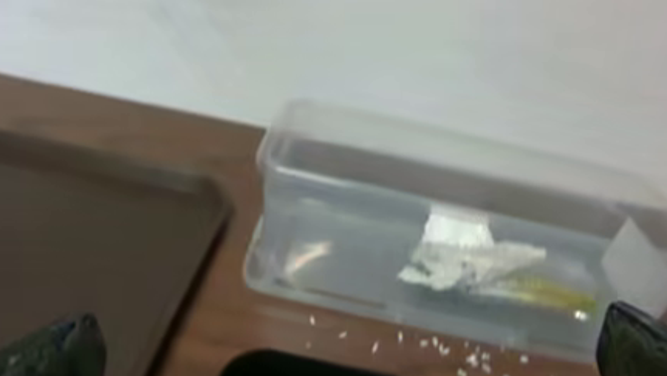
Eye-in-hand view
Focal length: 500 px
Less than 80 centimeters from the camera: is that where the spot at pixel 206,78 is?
yes
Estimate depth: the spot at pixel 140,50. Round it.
Roughly 58 centimeters.
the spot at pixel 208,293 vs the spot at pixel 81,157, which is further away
The spot at pixel 81,157 lies farther out.
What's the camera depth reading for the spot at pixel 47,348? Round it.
It's about 8 centimeters away.
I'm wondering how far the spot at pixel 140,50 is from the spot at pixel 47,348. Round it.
It comes to 56 centimeters.
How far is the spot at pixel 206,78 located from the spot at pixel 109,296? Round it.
Close to 31 centimeters.
